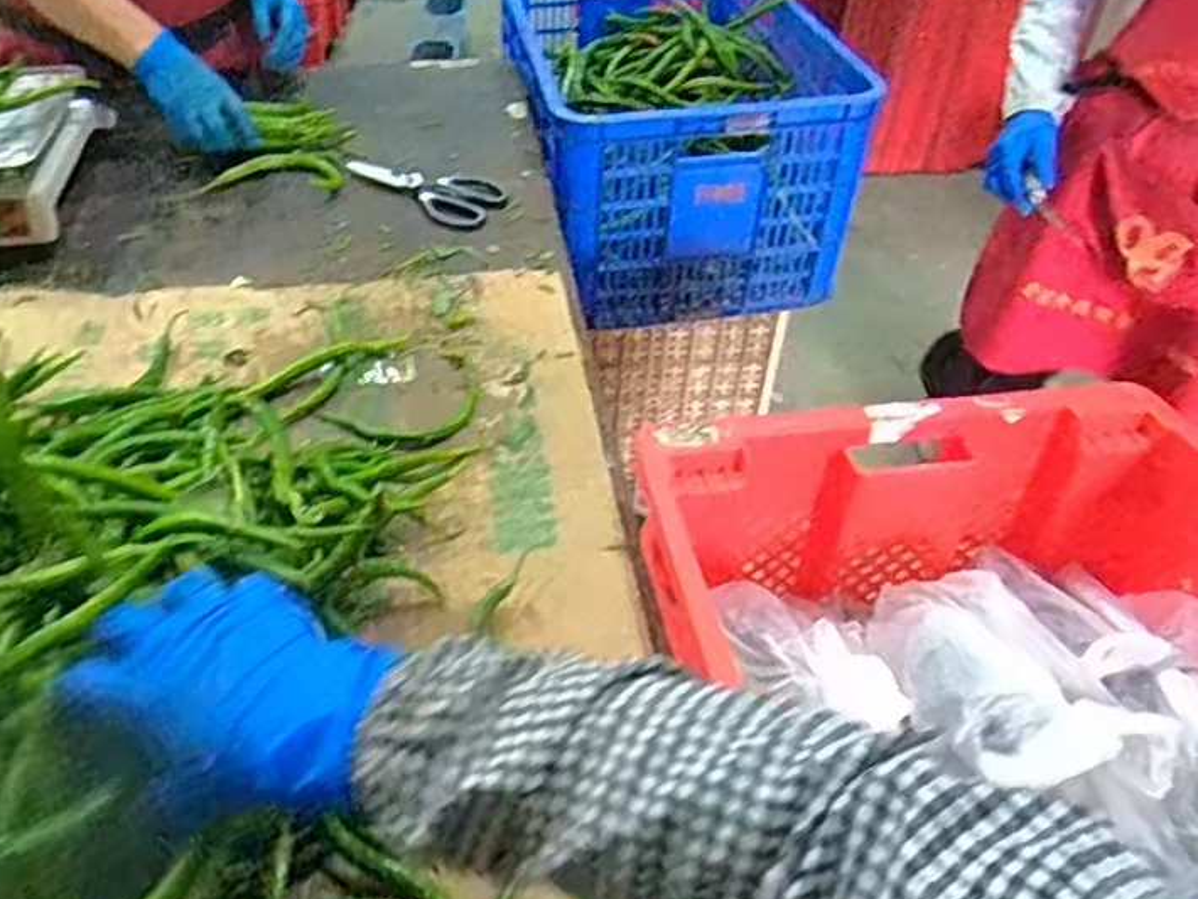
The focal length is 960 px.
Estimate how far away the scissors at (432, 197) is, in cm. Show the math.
Opposite edges: (347, 172), (507, 197)
True size across the view ~ 18.9 cm
Size in pixels = sqrt((507 - 347)**2 + (197 - 172)**2) = 162 px
Distance from the camera = focal length * true size / size in pixels = 960 * 18.9 / 162 = 112.0 cm
